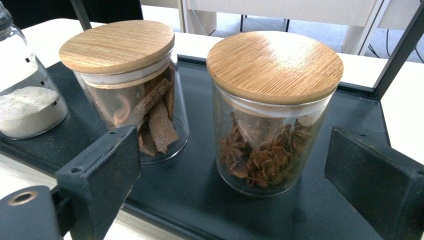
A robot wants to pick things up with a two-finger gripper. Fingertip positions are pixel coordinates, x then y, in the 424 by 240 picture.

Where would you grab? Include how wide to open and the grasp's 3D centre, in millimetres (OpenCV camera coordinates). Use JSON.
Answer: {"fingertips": [[195, 92], [344, 113]], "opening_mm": 90, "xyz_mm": [33, -12, 133]}

